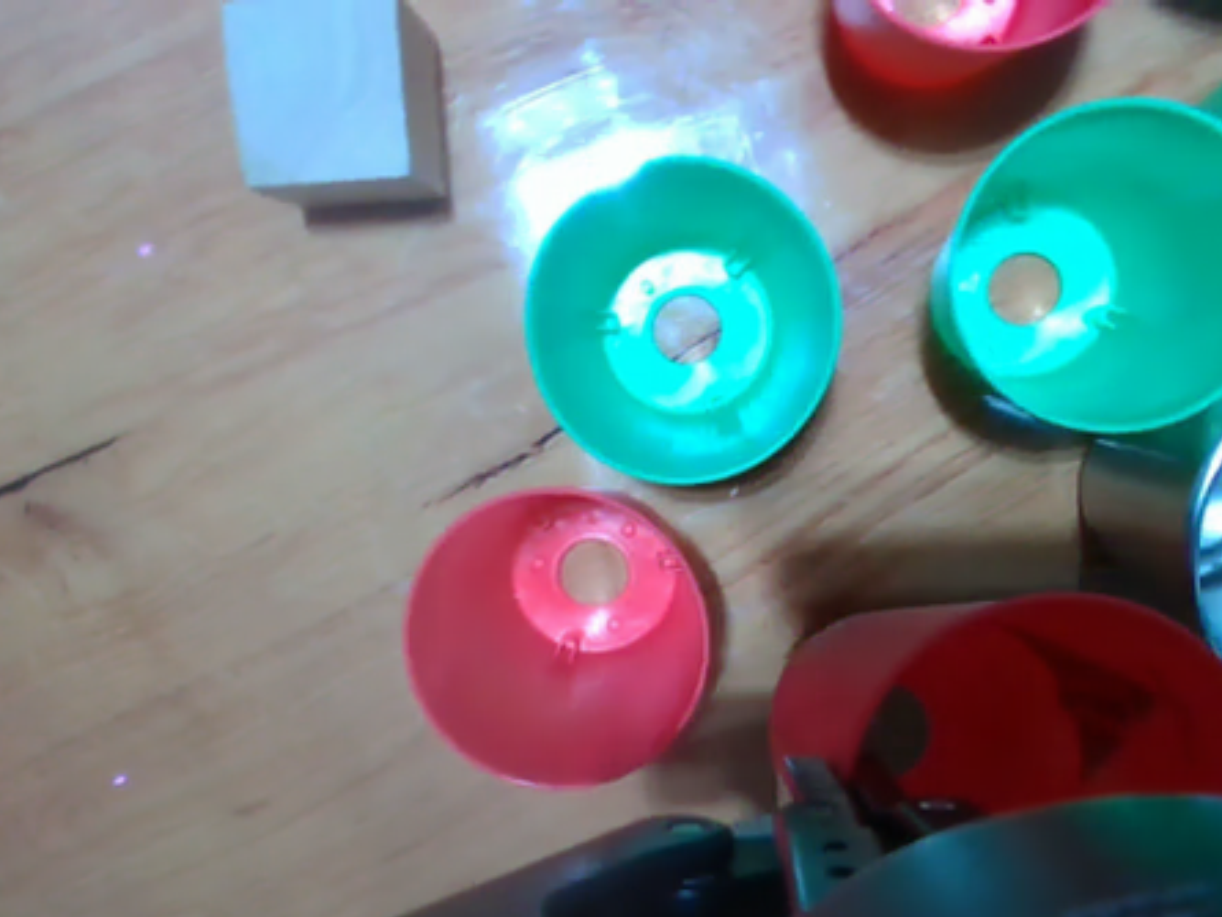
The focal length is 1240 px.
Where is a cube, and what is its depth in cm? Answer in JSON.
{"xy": [336, 59], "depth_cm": 33.2}
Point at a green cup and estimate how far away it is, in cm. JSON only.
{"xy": [1130, 196], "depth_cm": 33.8}
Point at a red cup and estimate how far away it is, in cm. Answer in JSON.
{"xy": [556, 676], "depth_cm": 37.9}
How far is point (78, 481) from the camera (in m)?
0.40
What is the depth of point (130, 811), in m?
0.41
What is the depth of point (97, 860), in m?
0.42
